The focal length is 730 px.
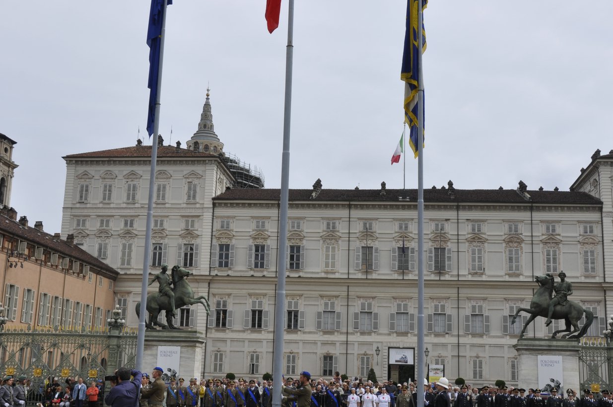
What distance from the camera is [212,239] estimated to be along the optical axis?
5773cm

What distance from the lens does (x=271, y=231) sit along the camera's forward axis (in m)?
57.4

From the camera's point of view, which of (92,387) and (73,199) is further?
(73,199)

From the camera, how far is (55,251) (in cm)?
4736

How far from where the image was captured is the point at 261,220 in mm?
57733

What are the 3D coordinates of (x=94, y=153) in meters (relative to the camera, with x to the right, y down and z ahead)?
(-17.44, -4.11, 60.47)

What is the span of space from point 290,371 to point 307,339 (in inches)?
104

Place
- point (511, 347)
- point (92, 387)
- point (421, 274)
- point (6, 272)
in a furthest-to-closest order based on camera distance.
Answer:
point (511, 347) > point (6, 272) > point (92, 387) > point (421, 274)

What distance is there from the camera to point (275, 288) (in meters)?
56.7

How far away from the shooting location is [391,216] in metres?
56.8

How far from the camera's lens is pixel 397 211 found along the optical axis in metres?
56.8

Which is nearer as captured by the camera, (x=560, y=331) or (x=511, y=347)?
(x=560, y=331)

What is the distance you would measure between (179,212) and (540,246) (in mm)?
28180

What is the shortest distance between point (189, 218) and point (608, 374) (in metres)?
37.3

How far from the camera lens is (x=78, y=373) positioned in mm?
30086

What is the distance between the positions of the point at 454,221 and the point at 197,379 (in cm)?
3295

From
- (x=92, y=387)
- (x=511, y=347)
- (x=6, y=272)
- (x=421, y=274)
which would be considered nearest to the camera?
(x=421, y=274)

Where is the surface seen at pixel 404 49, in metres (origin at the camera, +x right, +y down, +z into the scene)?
(2.24, -3.52, 16.52)

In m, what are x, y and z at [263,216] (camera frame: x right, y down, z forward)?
(-3.36, 1.03, 57.69)

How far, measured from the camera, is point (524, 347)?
89.0ft

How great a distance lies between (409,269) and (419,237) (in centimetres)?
3995

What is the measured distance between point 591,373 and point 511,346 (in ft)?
82.4

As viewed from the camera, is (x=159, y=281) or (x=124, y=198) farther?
(x=124, y=198)
